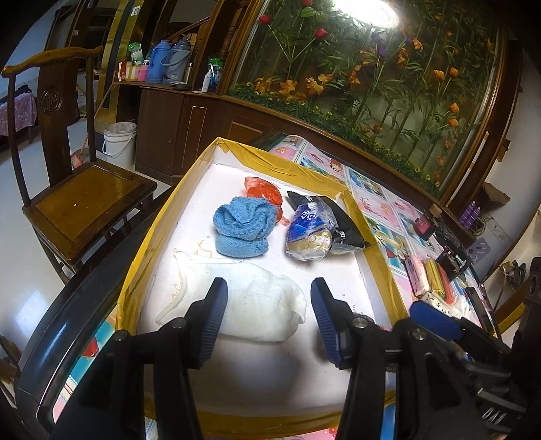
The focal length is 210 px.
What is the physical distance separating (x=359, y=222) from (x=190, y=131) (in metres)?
1.399

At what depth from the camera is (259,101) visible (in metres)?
1.205

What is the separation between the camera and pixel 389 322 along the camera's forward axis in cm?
17.7

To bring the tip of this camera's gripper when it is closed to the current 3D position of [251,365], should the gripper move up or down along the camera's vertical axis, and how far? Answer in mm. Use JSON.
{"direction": "down", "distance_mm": 64}

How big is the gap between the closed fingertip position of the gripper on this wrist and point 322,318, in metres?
0.045

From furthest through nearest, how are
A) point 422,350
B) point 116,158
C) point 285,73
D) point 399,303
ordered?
1. point 116,158
2. point 285,73
3. point 399,303
4. point 422,350

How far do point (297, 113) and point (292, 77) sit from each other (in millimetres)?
262

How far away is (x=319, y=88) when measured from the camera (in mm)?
1076

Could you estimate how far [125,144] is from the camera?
1302 mm

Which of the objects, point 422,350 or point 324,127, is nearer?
point 422,350

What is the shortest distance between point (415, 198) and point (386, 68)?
944mm

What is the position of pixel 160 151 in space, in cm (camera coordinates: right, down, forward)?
(-82.8, -57.6, 133.8)

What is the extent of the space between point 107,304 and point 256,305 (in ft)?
0.394

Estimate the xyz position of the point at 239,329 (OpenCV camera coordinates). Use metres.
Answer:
(-0.021, 0.072, 0.134)

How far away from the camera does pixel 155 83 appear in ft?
3.536

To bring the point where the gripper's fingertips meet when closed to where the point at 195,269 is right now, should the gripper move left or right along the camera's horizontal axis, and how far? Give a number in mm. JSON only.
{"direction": "left", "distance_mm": 61}

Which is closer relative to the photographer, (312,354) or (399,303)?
(312,354)

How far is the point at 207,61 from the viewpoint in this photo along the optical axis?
109.2 centimetres

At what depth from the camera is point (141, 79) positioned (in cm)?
107.6

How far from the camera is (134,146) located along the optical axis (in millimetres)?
1395

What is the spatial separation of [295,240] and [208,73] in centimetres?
148.3

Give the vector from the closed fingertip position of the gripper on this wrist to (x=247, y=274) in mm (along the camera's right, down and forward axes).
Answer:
(-17, 2, 28)

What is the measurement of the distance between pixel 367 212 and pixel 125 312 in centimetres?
45.0

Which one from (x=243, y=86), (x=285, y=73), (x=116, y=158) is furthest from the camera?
(x=116, y=158)

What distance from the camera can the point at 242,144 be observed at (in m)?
0.294

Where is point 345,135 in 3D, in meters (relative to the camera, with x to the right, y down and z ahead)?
(0.511, -0.618, 1.236)
